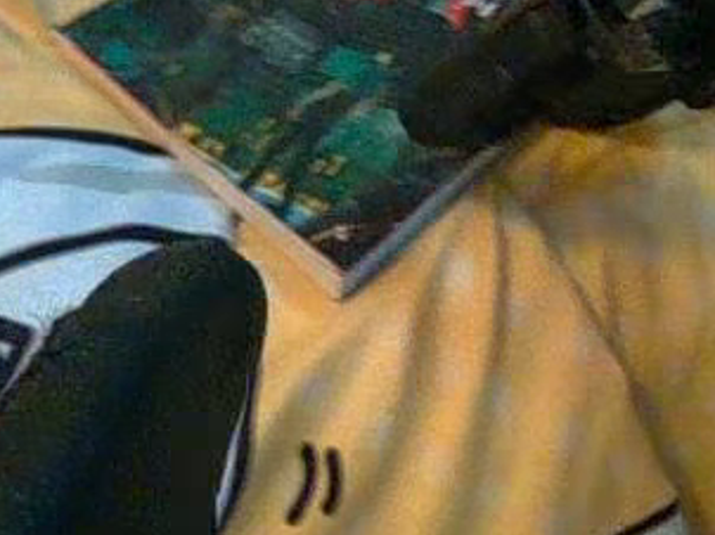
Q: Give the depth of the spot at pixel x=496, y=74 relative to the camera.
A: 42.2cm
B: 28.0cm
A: B
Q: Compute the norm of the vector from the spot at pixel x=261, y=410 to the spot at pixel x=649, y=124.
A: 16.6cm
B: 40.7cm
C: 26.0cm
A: A
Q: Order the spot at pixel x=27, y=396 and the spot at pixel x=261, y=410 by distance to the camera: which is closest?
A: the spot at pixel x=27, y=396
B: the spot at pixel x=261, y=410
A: A
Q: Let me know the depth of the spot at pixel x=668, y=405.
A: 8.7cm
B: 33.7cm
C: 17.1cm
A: B
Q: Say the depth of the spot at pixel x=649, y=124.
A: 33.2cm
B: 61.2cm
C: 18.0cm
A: A
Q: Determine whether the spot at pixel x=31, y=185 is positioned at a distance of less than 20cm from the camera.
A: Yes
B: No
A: B
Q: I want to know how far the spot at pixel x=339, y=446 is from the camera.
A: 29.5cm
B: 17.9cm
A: A
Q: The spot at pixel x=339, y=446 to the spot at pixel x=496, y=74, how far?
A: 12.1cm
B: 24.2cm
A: A
